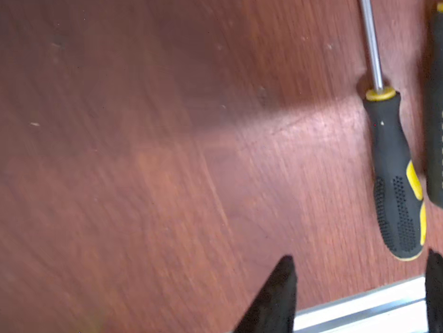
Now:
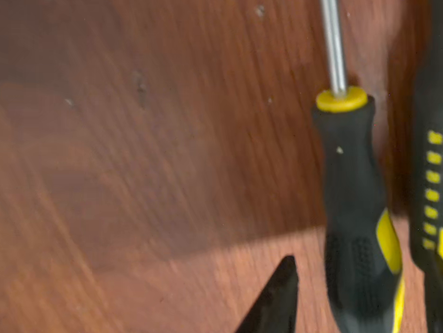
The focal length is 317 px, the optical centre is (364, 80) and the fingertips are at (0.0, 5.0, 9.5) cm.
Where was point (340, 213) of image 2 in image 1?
[383, 162]
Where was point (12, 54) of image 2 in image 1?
[196, 80]
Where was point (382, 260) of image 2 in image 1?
[411, 190]
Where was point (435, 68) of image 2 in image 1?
[436, 73]
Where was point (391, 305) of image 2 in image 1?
[418, 221]
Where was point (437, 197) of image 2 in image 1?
out of view
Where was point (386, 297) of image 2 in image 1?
[415, 215]
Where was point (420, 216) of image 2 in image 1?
[439, 167]
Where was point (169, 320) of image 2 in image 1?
[271, 252]
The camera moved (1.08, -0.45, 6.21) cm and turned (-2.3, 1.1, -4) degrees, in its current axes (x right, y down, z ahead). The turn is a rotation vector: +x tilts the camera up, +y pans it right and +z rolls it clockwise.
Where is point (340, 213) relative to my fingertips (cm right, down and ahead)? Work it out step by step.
Match in image 1: (383, 162)
Lens distortion: small
Corrected for the turn = (383, 162) rotated by (2.3, -1.1, 4) degrees = (371, 149)
Shift in y = 149 - 213 = -64 px
Pixels from centre = 149 - 80 = 69 px
Depth = (focal length · move down - pixels from centre · move ahead) / shift = (317 · (-0.45) - 69 · 6.21) / (-64) = (-142.65 - 428.49) / (-64) = -571.14 / (-64) = 8.9 cm
Right of the camera ≈ -0.7 cm
Down from the camera ≈ 3.5 cm
From the fingertips = (right, down, depth) - fingertips = (-0.7, 3.5, 8.9) - (0.0, 5.0, 9.5) = (-0.7, -1.5, -0.6) cm
Between the fingers? maybe
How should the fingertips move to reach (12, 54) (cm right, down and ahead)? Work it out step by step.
Match in image 1: (196, 80)
Lens distortion: small
Corrected for the turn = (196, 80) rotated by (2.3, -1.1, 4) degrees = (189, 55)
Shift in x = 189 - 12 = 177 px
Pixels from centre = 189 - 364 = -175 px
Depth = (focal length · move right - pixels from centre · move ahead) / shift = (317 · 1.08 - (-175) · 6.21) / 177 = (342.36 - (-1086.75)) / 177 = 1429.11 / 177 = 8.1 cm
Right of the camera = (x - centre x) · depth / focal length = (12 - 364) · 8.1 / 317 = -9.0 cm
Down from the camera = (y - centre y) · depth / focal length = (54 - 80) · 8.1 / 317 = -0.7 cm
From the fingertips = (right, down, depth) - fingertips = (-9.0, -0.7, 8.1) - (0.0, 5.0, 9.5) = (-9.0, -5.7, -1.4) cm
Between the fingers? no
